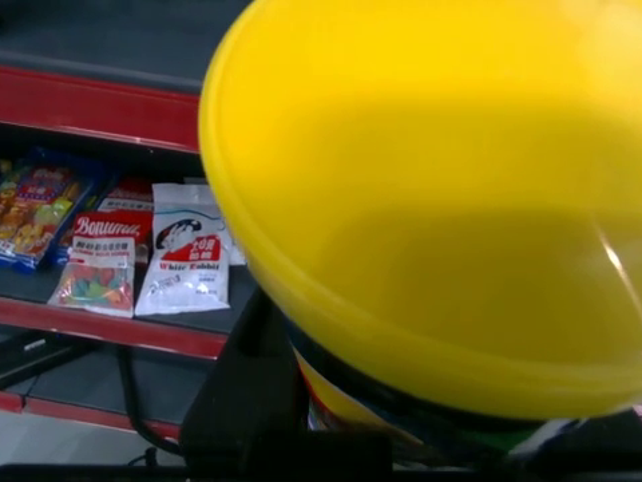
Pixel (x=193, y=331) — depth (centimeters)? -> 65.9 cm
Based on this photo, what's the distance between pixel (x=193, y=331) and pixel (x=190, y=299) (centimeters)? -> 4.7 cm
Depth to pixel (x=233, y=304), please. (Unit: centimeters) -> 67.5 cm
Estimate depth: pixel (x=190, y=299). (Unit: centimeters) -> 66.6 cm
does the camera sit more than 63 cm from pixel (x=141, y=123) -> no
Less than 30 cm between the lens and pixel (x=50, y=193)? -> no
